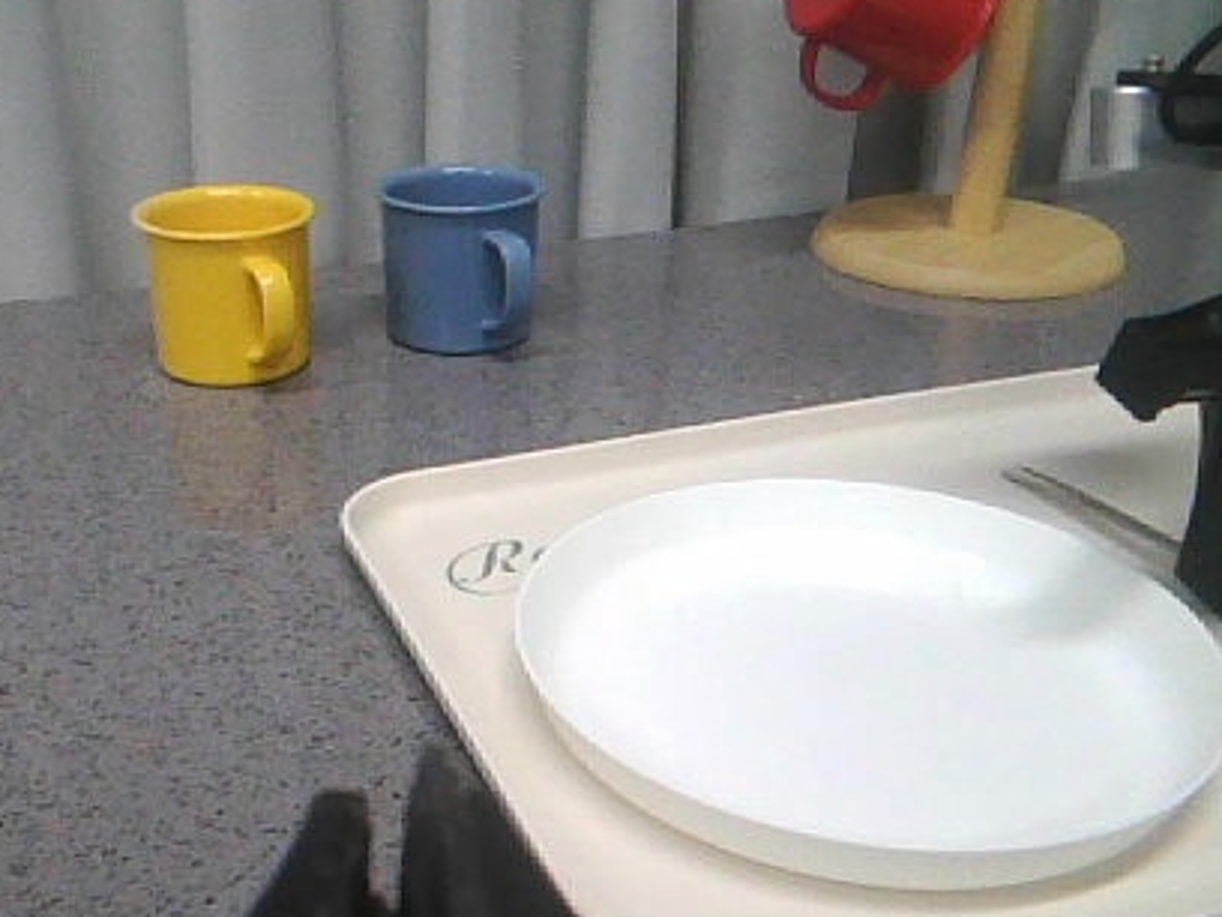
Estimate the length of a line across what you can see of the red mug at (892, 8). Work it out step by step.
True size ≈ 9.1 cm
Edge pixels: (786, 8), (992, 8)
Size in the image = 992 - 786 = 206 px
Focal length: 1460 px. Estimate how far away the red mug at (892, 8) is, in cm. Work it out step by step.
Depth = focal length × true size / size in the image = 1460 × 9.1 / 206 = 64.5 cm
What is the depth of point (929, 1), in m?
0.655
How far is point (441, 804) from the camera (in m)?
0.113
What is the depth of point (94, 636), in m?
0.446
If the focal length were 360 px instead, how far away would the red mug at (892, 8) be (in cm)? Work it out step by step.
Depth = focal length × true size / size in the image = 360 × 9.1 / 206 = 15.9 cm
